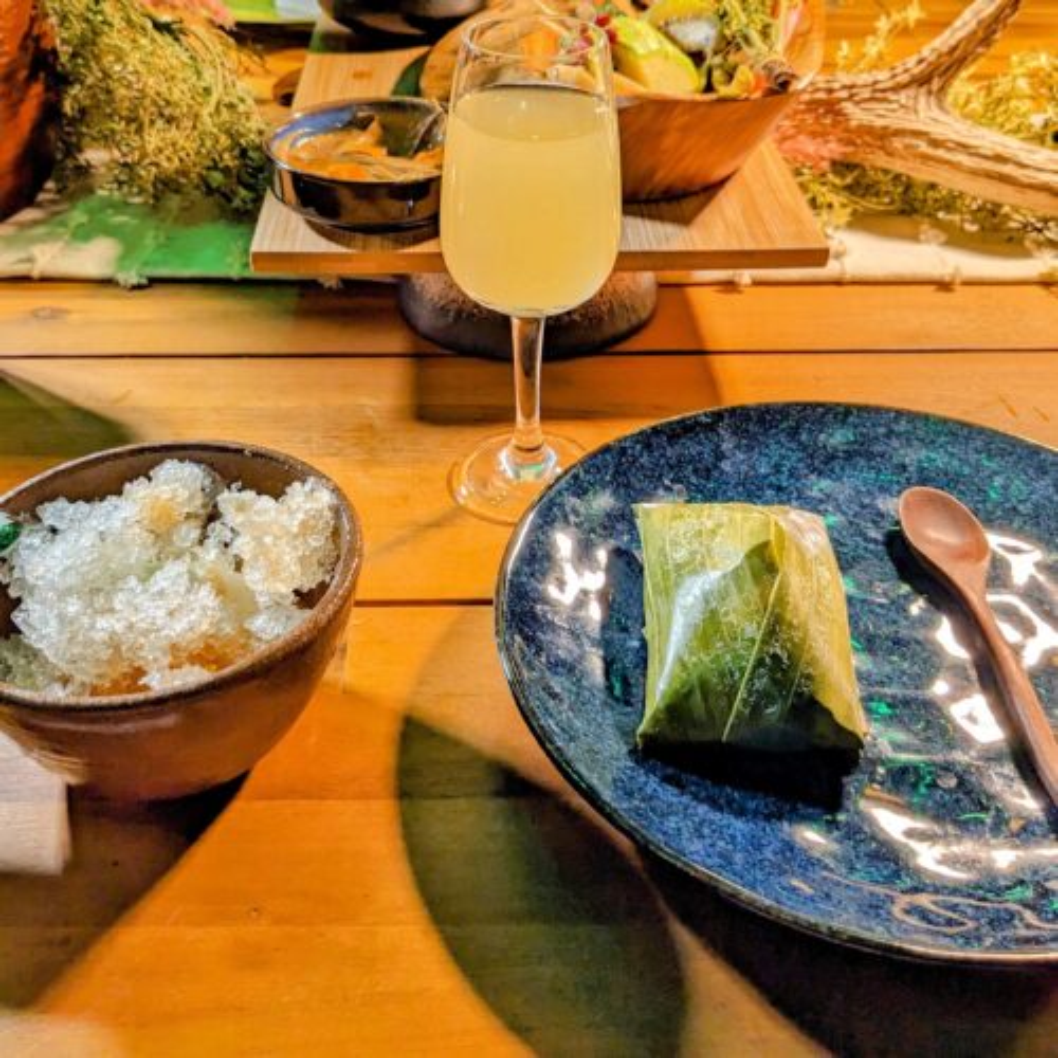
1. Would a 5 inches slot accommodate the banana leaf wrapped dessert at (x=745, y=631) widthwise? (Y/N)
Y
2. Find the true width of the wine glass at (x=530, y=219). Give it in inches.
Close to 2.4 inches.
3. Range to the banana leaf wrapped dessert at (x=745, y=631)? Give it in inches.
It's roughly 20.2 inches from the lens.
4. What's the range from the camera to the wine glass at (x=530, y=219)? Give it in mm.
It's roughly 596 millimetres from the lens.
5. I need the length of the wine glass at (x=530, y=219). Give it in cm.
I'd put the wine glass at (x=530, y=219) at 17.6 centimetres.
